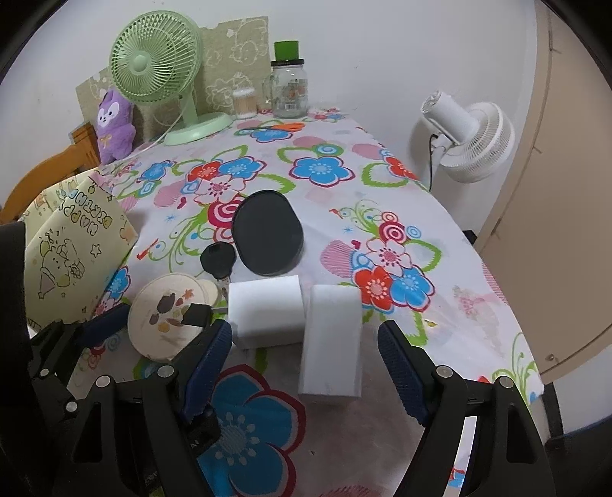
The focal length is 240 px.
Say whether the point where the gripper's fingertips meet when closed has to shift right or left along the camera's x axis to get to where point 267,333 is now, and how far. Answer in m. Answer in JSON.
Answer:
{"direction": "left", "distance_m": 0.021}

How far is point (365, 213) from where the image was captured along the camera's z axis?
22.3 cm

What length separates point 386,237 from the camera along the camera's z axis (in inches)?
7.93

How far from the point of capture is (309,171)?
0.918ft

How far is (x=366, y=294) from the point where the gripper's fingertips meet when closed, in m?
0.06

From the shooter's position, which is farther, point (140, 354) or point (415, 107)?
point (415, 107)

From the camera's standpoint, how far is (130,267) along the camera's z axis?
0.19 m

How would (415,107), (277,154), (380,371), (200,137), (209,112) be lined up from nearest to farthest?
(380,371) → (277,154) → (200,137) → (209,112) → (415,107)

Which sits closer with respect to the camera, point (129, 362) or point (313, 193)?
point (129, 362)

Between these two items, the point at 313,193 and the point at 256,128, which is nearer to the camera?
the point at 313,193

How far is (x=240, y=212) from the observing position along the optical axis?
0.19 m

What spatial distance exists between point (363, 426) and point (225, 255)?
0.534ft

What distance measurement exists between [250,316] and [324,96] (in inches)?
25.22

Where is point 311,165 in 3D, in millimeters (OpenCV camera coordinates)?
(10, -127, 292)

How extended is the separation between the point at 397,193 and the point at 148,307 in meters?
0.27

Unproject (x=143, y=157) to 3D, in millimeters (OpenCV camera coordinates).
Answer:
(-358, -234, 398)

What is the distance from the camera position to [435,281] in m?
0.17

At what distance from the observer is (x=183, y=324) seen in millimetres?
145

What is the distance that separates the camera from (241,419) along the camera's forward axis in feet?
0.37

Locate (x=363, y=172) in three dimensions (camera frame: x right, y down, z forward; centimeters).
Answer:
(7.6, -11.2, 27.7)

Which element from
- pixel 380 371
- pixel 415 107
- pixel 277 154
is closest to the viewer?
pixel 380 371

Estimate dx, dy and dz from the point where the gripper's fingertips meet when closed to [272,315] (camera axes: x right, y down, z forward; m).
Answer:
(-0.019, -0.006, 0.002)

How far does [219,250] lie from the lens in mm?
193

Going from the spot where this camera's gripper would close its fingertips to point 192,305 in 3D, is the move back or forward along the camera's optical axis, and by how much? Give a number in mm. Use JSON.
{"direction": "forward", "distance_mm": 26}

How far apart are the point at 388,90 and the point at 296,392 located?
750 mm

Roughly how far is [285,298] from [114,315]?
13.6 centimetres

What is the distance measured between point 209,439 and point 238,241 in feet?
0.48
